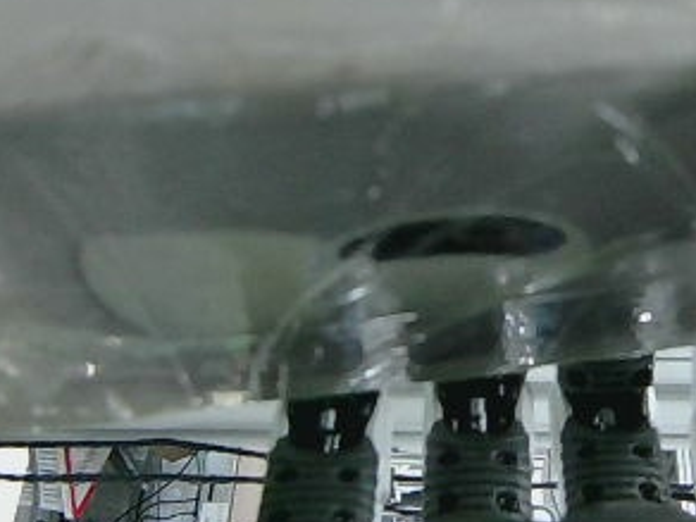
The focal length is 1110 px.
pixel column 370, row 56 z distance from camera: 8.0 cm
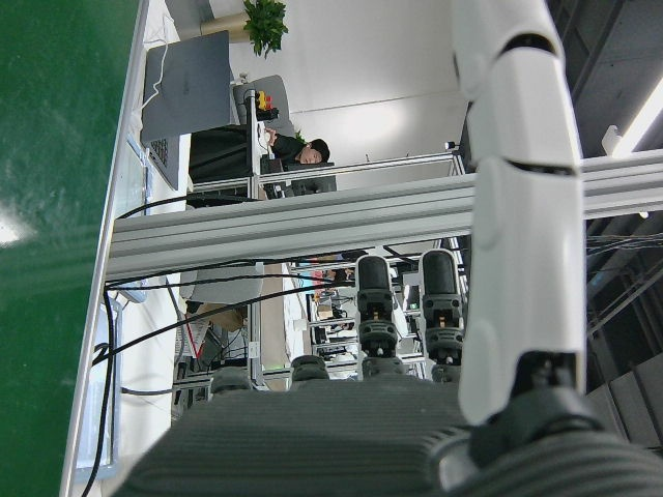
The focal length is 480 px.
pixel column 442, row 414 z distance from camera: 9.4 cm
